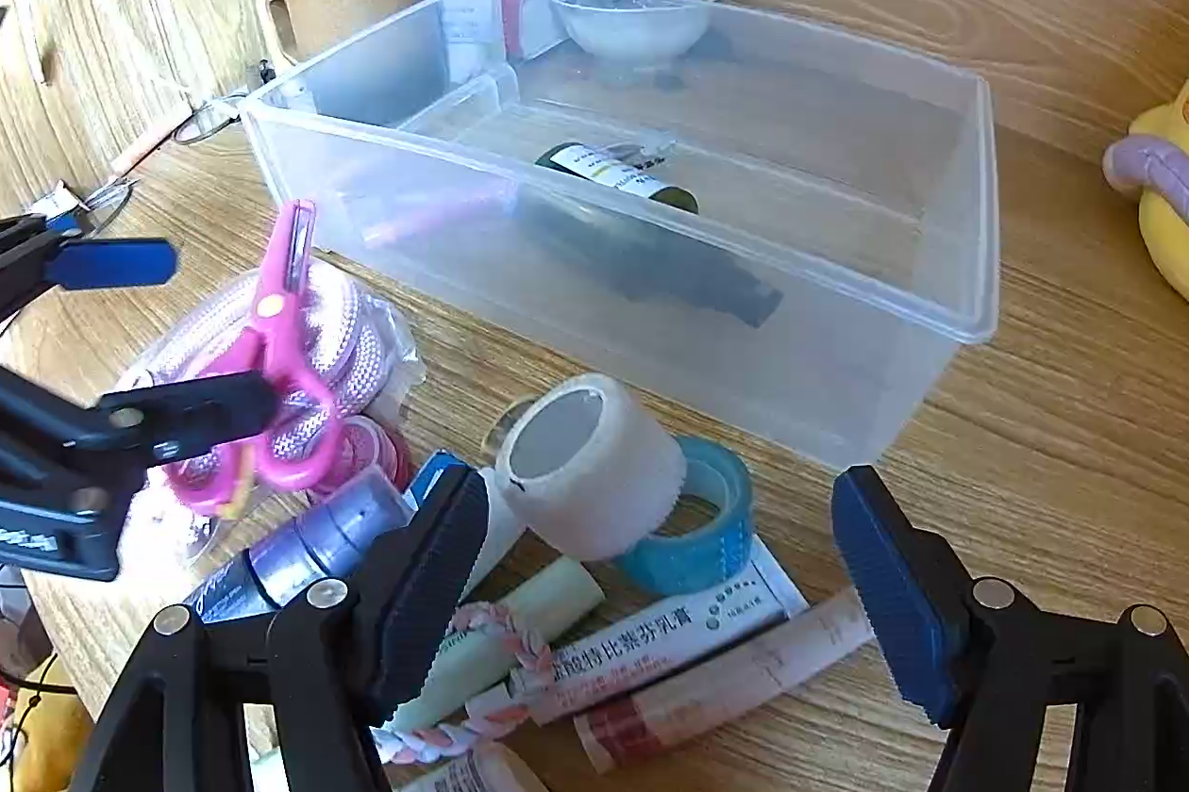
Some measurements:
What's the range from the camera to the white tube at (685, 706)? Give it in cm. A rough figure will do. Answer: Roughly 11 cm.
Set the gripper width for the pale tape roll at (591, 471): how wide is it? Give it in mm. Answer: Approximately 36 mm.
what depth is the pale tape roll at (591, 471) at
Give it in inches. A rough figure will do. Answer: The camera is 5 in from the pale tape roll at (591, 471).
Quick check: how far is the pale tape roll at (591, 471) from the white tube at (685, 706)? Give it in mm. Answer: Looks like 59 mm.
